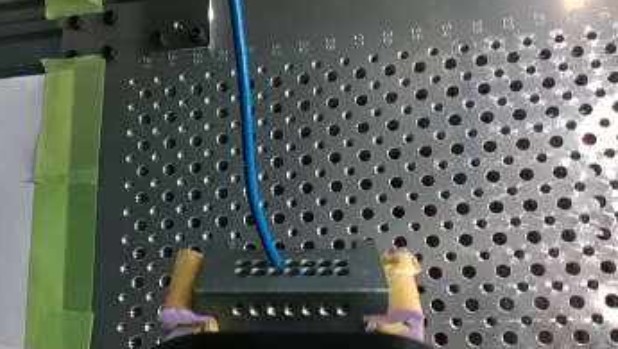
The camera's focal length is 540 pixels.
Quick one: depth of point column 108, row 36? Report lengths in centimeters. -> ~41.9 cm
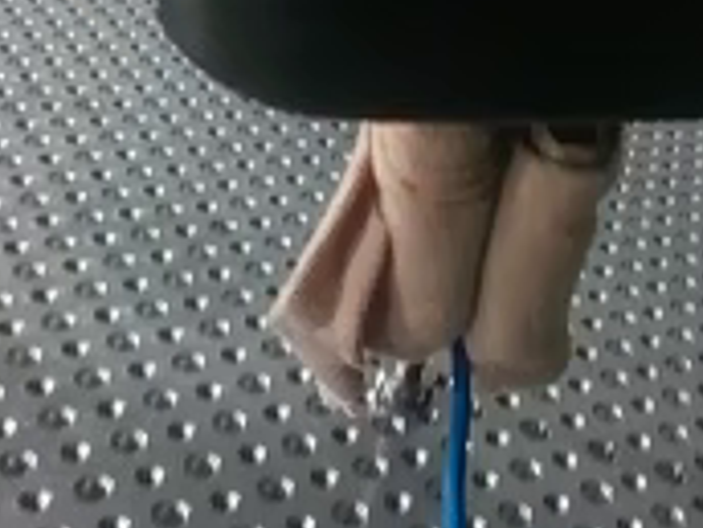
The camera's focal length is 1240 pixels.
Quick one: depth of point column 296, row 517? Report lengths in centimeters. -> ~31.0 cm
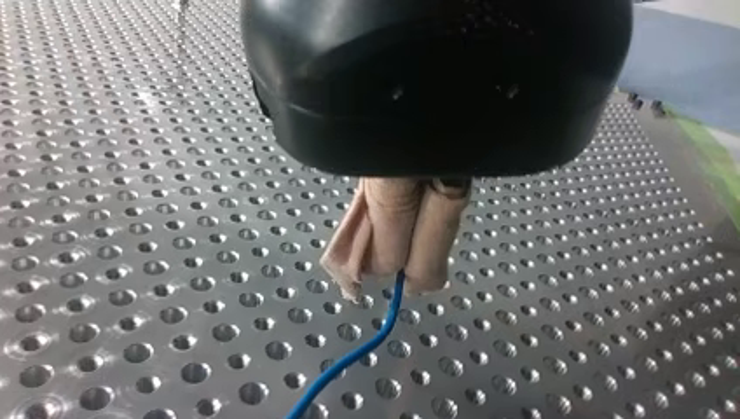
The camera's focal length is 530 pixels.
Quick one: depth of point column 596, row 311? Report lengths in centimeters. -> ~24.7 cm
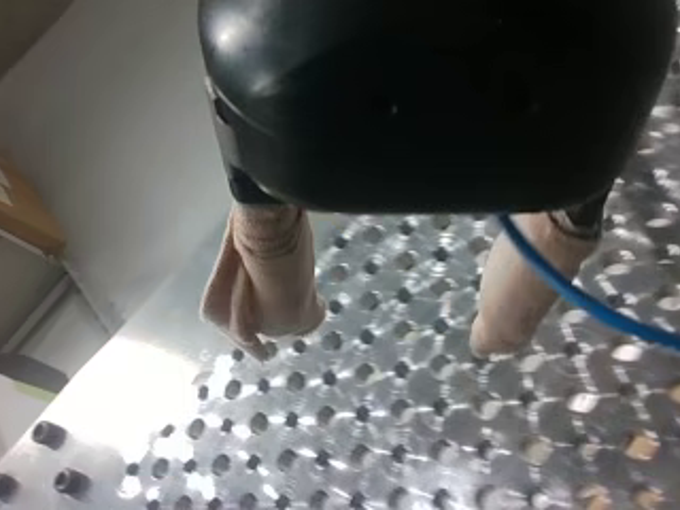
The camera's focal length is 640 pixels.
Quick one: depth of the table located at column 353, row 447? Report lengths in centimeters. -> ~21.5 cm
